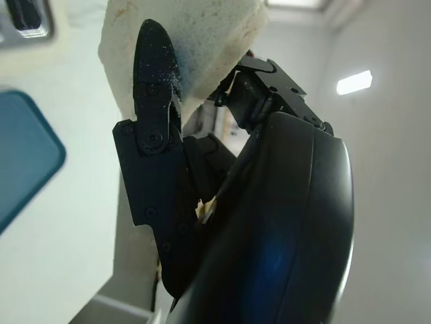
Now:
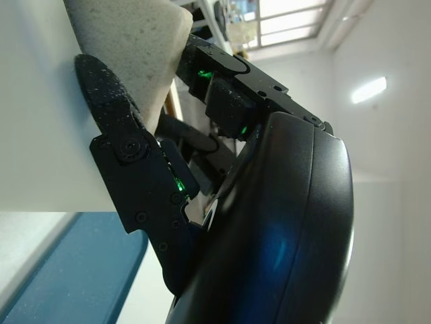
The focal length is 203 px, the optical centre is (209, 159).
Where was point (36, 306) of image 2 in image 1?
out of view
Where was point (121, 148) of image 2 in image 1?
moved
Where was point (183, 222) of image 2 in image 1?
on the gripper
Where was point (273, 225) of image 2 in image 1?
on the gripper
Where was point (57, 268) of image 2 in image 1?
out of view
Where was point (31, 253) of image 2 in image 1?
out of view
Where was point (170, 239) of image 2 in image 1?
on the gripper
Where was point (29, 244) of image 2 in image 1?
out of view
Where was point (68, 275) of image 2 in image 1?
out of view
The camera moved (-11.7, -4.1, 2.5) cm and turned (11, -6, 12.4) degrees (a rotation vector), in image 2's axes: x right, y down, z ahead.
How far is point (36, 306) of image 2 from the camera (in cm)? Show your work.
Match in image 1: out of view, so can't triangulate
Depth by eye ≈ 21.6 cm
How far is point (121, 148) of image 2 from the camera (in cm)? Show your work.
Match in image 1: it moved, so can't triangulate
Depth by eye ≈ 7.2 cm
